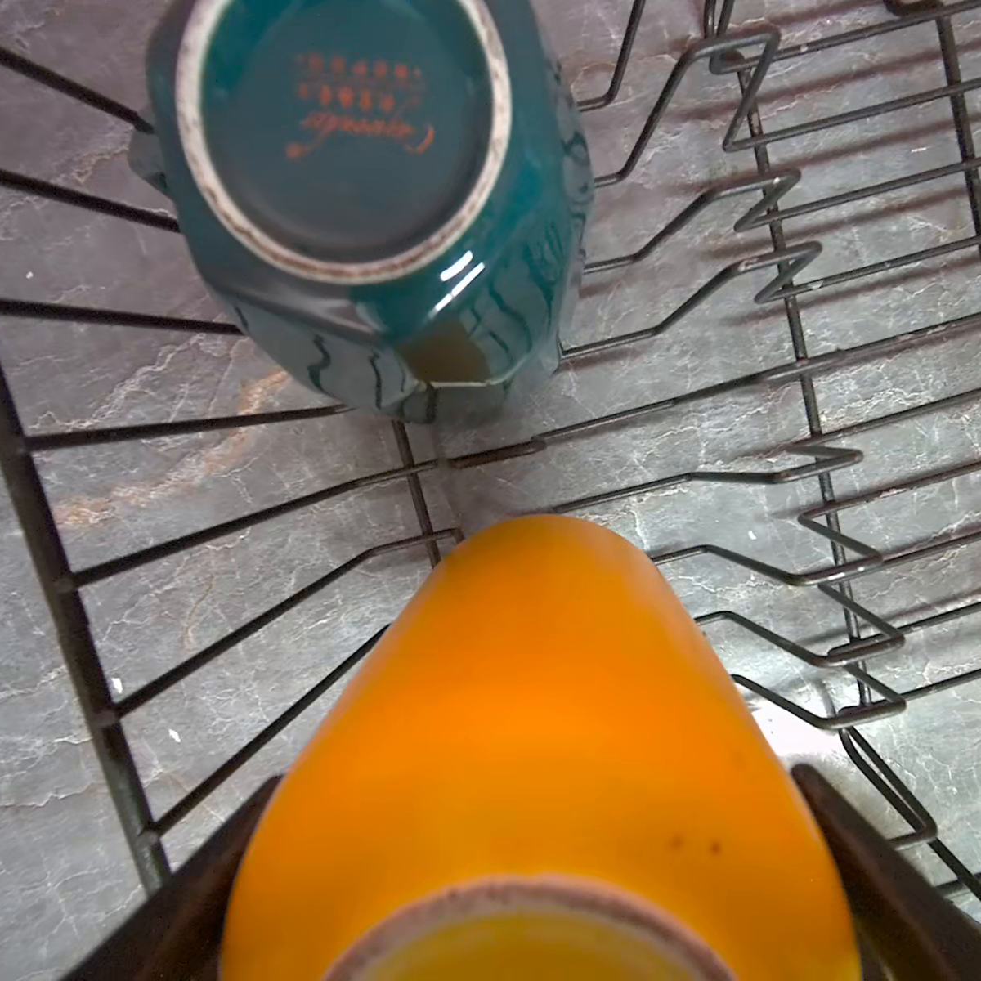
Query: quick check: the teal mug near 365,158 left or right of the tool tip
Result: Left.
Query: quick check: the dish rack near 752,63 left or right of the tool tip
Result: Right.
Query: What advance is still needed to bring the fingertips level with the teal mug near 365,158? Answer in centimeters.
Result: About 2.7 cm.
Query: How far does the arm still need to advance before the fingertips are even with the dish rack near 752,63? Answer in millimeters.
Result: About 195 mm.
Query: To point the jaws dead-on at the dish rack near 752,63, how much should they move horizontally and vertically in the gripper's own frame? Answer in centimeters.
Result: Right 8.3 cm, up 12.8 cm.
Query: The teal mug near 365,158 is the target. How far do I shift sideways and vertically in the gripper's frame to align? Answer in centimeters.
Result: Left 2.4 cm, up 9.2 cm.
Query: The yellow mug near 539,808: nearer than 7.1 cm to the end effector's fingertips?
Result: Yes.
